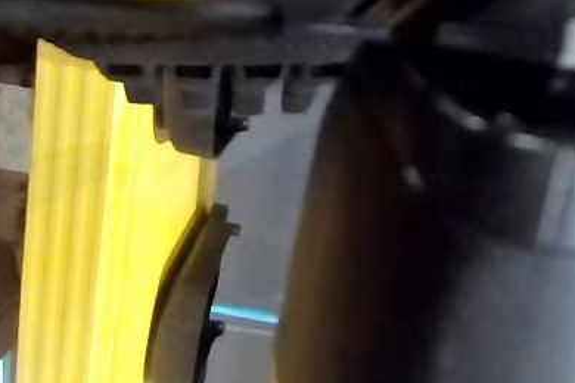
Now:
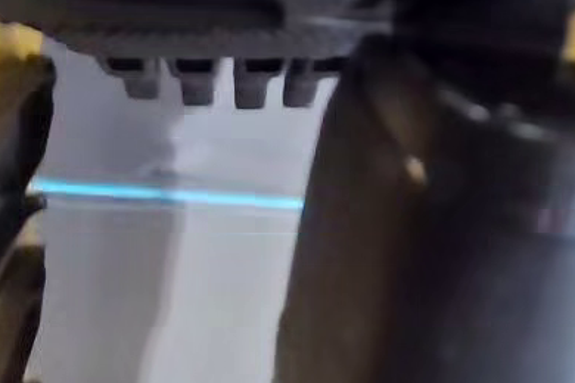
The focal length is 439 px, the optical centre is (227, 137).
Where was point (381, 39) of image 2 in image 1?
on the gripper
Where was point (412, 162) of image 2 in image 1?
on the gripper
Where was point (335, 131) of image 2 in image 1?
on the gripper
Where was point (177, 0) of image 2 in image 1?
on the gripper
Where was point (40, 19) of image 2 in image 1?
on the gripper
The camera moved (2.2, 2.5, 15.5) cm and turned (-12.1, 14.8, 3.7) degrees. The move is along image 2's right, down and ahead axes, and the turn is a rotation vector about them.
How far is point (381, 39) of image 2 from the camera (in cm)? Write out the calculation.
Match in image 1: it moves with the camera, so can't triangulate
Estimated depth ≈ 5.5 cm
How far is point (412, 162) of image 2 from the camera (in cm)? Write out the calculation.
Match in image 1: it moves with the camera, so can't triangulate
Estimated depth ≈ 4.2 cm
